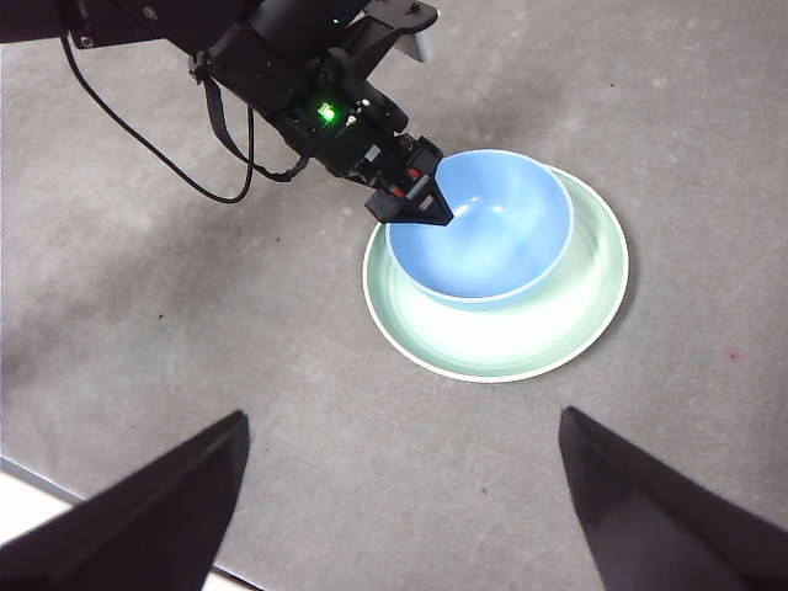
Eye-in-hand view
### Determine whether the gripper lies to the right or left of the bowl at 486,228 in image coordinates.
Left.

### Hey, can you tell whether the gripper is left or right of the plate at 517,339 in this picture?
Left.

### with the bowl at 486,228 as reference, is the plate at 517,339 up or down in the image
Down.

